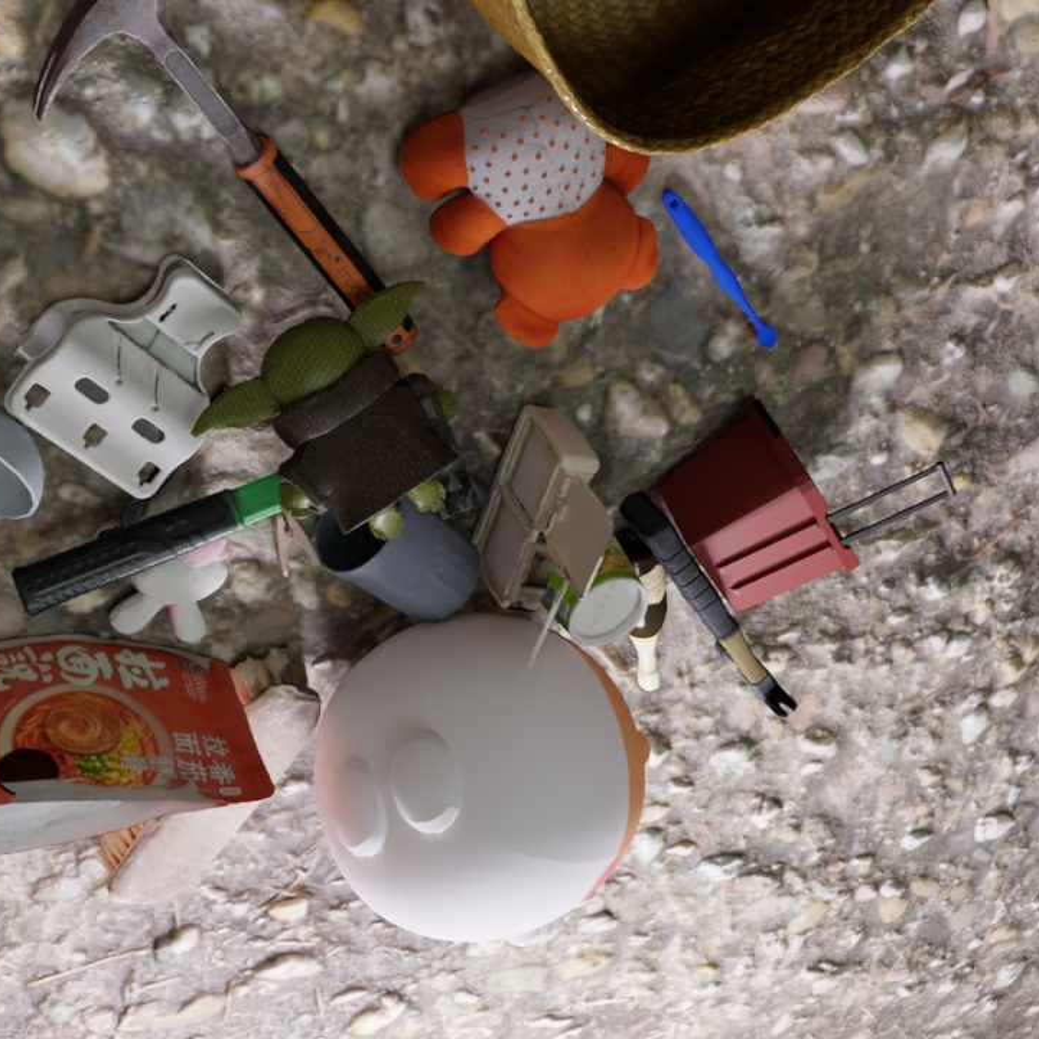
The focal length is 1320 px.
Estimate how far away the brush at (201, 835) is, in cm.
111.2
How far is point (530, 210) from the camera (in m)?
0.84
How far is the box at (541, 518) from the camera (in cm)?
99.0
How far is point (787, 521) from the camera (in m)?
1.04
